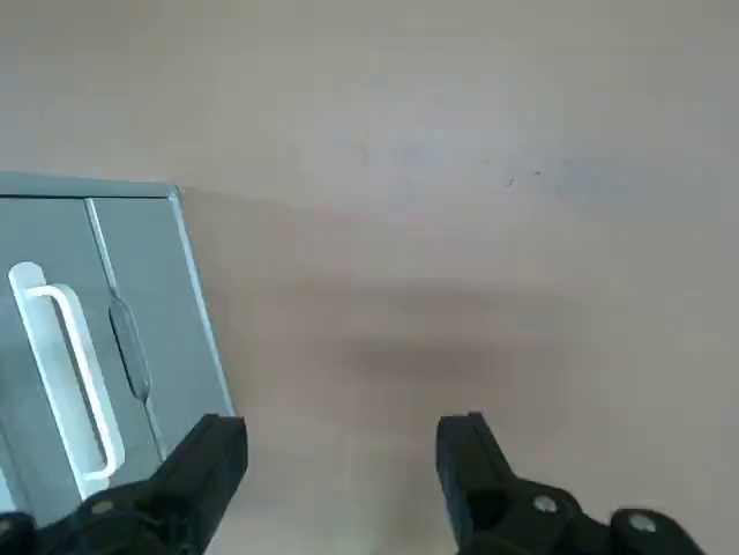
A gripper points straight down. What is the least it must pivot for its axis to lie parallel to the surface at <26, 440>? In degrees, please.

about 0°

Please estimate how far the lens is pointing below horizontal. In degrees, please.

about 79°

